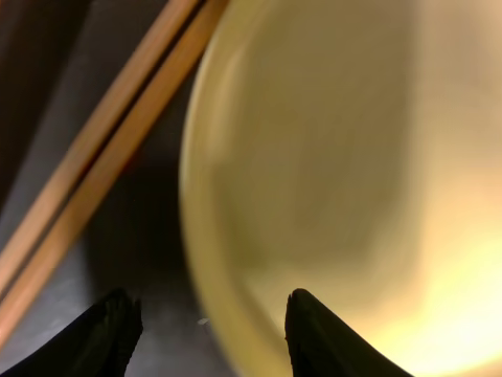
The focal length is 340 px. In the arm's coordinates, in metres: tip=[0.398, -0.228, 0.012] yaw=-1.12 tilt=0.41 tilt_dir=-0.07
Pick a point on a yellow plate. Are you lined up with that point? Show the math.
Yellow plate: pixel (359, 163)
Going straight down, the gripper lands at: (193, 292)
Error right in the image ≈ 0.059 m
Error up in the image ≈ 0.041 m
Image right, in the arm's axes = (cos(yaw), sin(yaw)) = (cos(-1.12), sin(-1.12)) = (0.436, -0.900)
Image up, in the arm's axes = (-sin(yaw), cos(yaw)) = (0.900, 0.436)
Move = error right × image right + error up × image up = 0.059 × (0.436, -0.900) + 0.041 × (0.900, 0.436) = (0.063, -0.035) m
Goal = tip + move = (0.398, -0.228) + (0.063, -0.035) = (0.461, -0.263) m
Length of the move = √(0.063² + (-0.035)²) = 0.072 m
Lined up (within 0.02 m)? 0.072 ≥ 0.02, so no
